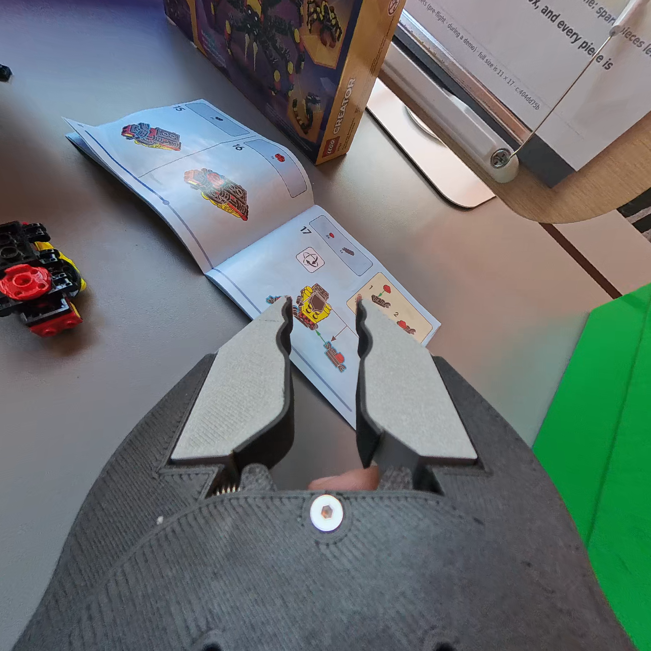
**Where along the depth axis is the open instruction booklet located at (x=225, y=197), counting from the camera?**
167 millimetres.

**Where along the depth axis is the green bin located at (x=606, y=405), counting from the camera?**
167 millimetres.

**Where along the depth axis is the partly built lego model located at (x=33, y=278), counting from the camera?**
118 millimetres.

**Where along the depth axis is the surface at (x=430, y=235), counting from the camera?**
242 millimetres.

**Where along the depth axis is the desk located at (x=123, y=370), counting from the camera?**
135 millimetres.

**Where along the depth axis is the surface at (x=625, y=0), counting from the camera?**
150 millimetres.

**Which has more distance from the camera: the surface at (x=358, y=325) or the surface at (x=295, y=218)?**
The surface at (x=295, y=218).

